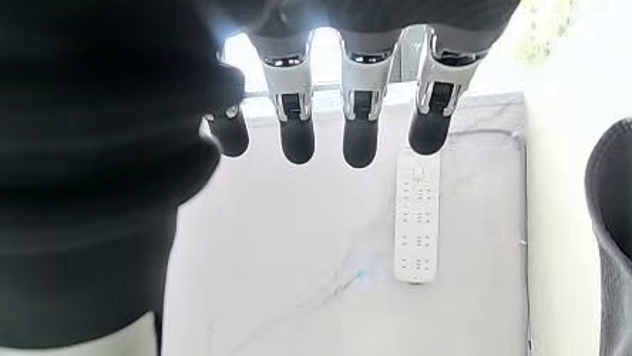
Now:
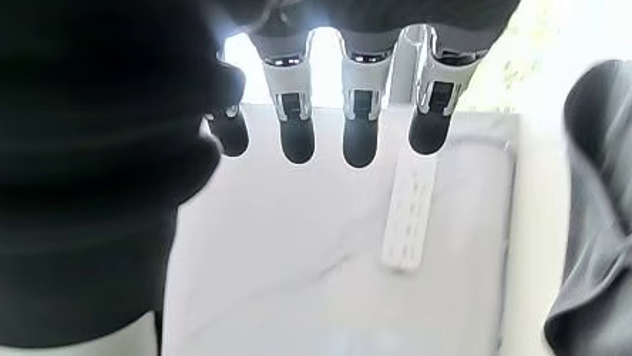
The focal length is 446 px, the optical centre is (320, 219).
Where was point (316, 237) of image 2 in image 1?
[323, 258]
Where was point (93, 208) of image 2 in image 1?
on the gripper
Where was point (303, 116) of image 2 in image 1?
on the gripper
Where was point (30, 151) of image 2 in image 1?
on the gripper
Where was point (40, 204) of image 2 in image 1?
on the gripper
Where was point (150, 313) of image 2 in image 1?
on the gripper
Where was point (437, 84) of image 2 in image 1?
on the gripper
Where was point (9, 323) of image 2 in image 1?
on the gripper
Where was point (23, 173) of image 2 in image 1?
on the gripper
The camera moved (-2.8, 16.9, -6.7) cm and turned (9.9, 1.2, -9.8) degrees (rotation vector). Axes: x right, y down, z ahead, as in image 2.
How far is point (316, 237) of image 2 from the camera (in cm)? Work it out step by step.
In image 1: (323, 258)
Lens distortion: small
Corrected for the turn = (323, 258) rotated by (-9.9, -1.2, 9.8) degrees = (300, 336)
Disparity in y = 336 - 237 = 99 px
Pixels from centre = 336 - 219 = 117 px
Depth = (focal length · move down - pixels from centre · move ahead) / disparity = (446 · 16.9 - 117 · (-6.7)) / 99 = (7537.4 - (-783.9)) / 99 = 8321.3 / 99 = 84.1 cm
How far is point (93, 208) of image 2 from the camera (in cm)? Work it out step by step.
In image 1: it moves with the camera, so can't triangulate
Estimated depth ≈ 5.6 cm
